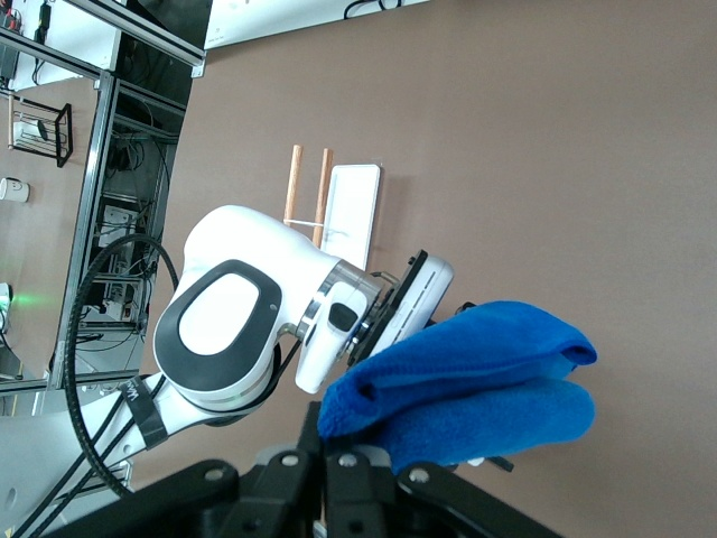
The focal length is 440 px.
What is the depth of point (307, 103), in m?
0.892
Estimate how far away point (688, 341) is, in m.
0.479
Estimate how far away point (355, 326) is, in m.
0.347
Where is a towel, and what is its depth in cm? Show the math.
Pixel: (474, 387)
Endpoints: (445, 320), (468, 458)
Size in pixels = sqrt((468 - 445)^2 + (458 - 320)^2) = 140 px
True size ≈ 5.1 cm
Distance = focal length * true size / size in pixels = 440 * 5.1 / 140 = 16.0 cm
